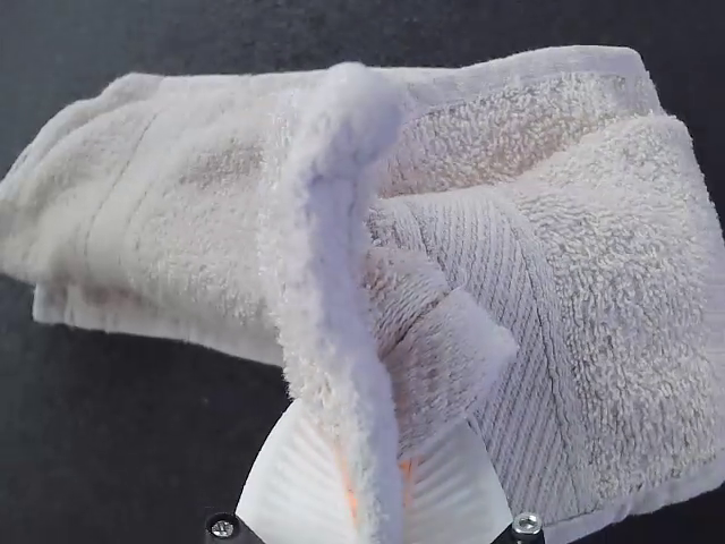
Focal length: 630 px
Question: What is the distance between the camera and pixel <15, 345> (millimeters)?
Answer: Roughly 258 mm

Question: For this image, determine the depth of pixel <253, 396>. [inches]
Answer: Roughly 8.3 in

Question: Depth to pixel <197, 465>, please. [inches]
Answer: Roughly 8.3 in

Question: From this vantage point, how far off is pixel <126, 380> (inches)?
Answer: Roughly 9.1 in

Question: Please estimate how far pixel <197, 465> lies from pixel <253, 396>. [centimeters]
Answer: Roughly 3.6 cm

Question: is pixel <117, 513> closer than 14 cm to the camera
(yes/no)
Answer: No

